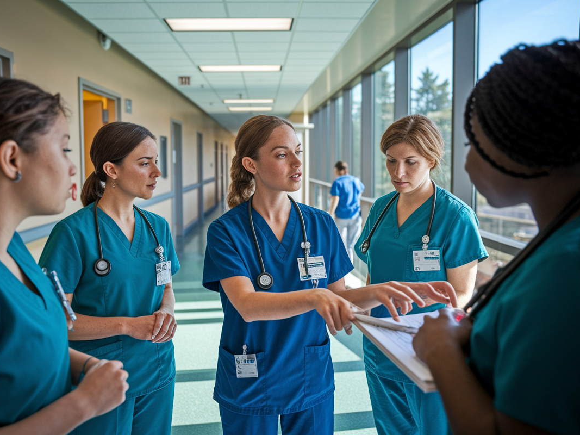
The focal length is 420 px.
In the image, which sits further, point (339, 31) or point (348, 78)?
point (348, 78)

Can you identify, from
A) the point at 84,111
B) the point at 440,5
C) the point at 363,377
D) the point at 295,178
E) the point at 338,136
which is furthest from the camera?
the point at 338,136

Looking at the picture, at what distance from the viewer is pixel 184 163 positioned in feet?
30.4

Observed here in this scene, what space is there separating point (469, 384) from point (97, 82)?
5.08 metres

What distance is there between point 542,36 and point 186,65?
465 centimetres

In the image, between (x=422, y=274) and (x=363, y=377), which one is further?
(x=363, y=377)

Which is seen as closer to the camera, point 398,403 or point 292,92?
point 398,403

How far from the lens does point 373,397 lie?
1709mm

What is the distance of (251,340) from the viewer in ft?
4.43

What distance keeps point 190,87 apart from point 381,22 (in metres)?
4.53

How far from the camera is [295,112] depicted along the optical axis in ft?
46.6

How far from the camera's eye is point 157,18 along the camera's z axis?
12.9 ft

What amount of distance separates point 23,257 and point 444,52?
14.4ft

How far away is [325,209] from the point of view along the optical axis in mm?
10104

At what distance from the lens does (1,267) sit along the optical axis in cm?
76

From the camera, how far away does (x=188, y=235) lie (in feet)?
30.2

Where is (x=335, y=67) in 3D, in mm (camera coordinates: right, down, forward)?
(754, -2491, 7014)

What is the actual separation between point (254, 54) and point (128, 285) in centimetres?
461

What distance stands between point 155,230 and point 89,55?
3.78m

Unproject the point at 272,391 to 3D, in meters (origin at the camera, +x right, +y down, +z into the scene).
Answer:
(-0.06, 0.56, 1.34)

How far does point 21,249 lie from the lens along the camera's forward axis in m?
0.89

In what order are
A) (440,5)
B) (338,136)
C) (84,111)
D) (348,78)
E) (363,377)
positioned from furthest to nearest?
(338,136), (348,78), (84,111), (440,5), (363,377)

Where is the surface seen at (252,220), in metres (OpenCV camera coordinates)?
(-0.13, 0.01, 1.45)
